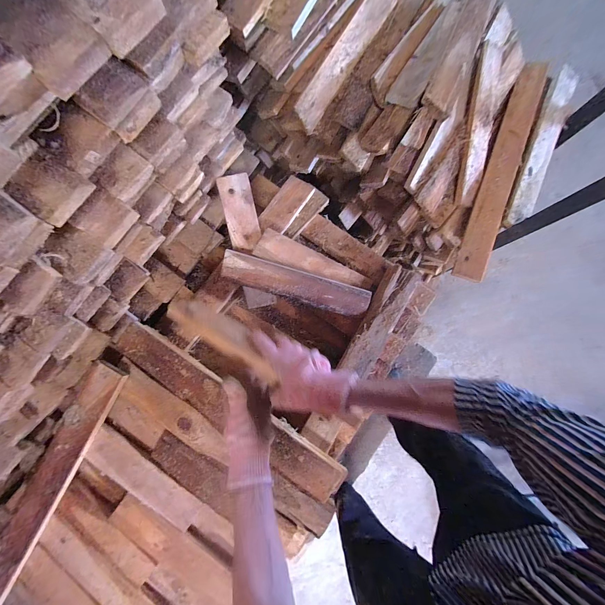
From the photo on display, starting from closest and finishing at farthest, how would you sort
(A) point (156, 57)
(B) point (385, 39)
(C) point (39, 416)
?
(A) point (156, 57) → (C) point (39, 416) → (B) point (385, 39)

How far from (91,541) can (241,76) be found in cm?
98.2

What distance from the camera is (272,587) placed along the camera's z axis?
311mm

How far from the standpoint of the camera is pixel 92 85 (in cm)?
28.6

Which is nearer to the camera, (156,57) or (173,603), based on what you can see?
(156,57)

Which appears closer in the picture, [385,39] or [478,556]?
[478,556]

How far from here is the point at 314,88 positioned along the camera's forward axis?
0.56 meters

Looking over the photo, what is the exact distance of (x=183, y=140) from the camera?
39.0 centimetres

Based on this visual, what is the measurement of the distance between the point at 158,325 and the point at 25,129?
388 millimetres

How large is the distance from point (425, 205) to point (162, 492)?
0.84 metres

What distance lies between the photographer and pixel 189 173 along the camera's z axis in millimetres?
450

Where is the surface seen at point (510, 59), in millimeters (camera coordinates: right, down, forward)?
(535, -625, 690)

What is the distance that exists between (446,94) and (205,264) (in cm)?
63.2

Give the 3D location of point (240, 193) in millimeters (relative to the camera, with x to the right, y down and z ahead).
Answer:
(-127, -223, 548)

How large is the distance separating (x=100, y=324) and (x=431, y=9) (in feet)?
3.29

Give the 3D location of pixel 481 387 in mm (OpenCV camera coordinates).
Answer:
(213, 102, 320)

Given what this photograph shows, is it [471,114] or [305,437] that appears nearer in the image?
[305,437]

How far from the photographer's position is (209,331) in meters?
0.43

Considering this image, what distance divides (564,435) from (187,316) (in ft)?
1.54

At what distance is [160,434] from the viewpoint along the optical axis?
0.54m

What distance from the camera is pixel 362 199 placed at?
70.1cm

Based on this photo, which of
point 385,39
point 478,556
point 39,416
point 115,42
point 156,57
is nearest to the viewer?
point 115,42

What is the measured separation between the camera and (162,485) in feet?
1.68
